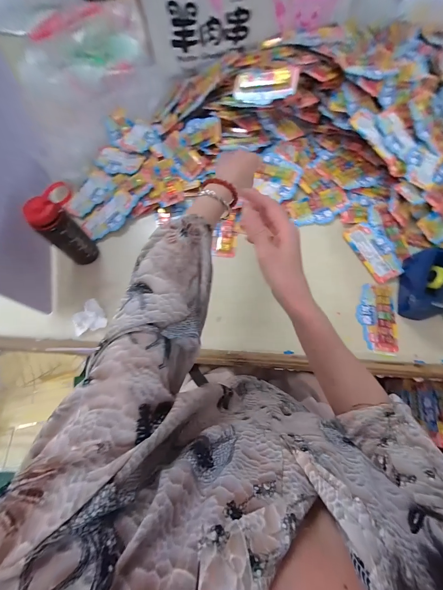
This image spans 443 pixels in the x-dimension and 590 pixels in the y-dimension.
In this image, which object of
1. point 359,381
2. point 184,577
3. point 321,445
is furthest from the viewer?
point 359,381

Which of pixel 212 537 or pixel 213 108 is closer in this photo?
pixel 212 537

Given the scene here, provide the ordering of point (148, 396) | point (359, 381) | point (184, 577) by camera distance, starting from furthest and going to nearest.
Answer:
point (359, 381) > point (148, 396) > point (184, 577)

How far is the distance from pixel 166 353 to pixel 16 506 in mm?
131

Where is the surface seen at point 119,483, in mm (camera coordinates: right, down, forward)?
(-61, 113, 146)

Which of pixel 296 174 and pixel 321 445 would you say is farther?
pixel 296 174

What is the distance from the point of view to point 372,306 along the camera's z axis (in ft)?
1.750

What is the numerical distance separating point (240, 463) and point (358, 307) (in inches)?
17.84

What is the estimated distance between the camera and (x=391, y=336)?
50.3cm

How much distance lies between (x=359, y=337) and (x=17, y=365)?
1392mm

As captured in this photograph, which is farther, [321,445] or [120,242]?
[120,242]

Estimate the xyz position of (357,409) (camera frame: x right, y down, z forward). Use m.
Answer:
(0.166, 0.140, 0.300)

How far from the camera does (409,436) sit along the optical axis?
27.6 centimetres

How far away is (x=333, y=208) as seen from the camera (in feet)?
2.012

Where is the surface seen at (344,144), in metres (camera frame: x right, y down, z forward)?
(0.328, -0.402, 0.655)

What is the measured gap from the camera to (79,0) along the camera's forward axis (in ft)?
2.969

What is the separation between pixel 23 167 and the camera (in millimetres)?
567

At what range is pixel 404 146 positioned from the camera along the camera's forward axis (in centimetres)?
57.8

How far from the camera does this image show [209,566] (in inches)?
4.97

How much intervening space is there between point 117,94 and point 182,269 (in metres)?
0.690

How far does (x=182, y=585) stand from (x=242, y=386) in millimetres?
368

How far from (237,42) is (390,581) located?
3.195 feet

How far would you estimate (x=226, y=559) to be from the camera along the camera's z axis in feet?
0.427
